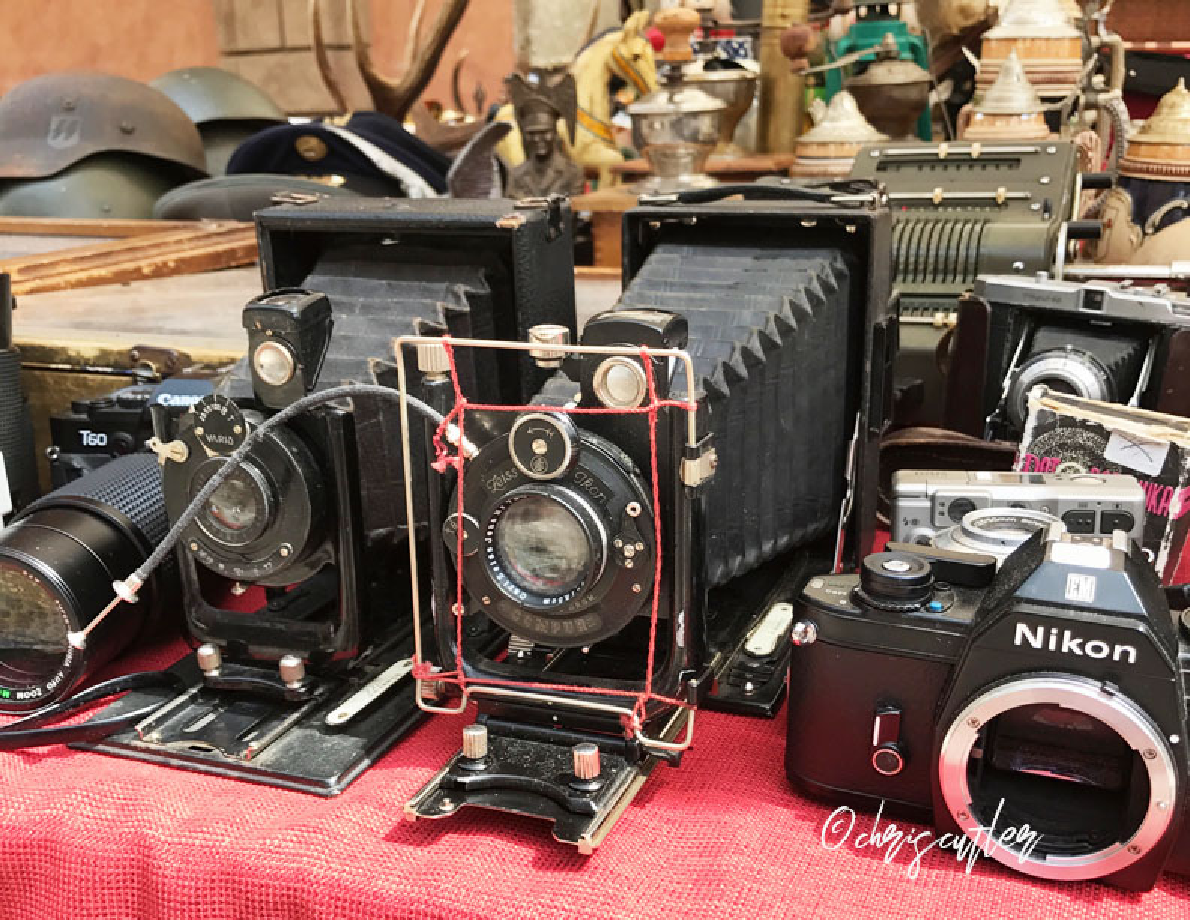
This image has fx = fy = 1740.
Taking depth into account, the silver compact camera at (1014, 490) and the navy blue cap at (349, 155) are 1.141 m apart.
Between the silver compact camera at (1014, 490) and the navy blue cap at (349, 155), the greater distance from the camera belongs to the navy blue cap.
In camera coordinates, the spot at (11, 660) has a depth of 0.722 m.
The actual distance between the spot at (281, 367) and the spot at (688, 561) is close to 0.176 m.
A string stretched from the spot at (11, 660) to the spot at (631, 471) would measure 0.289 m.
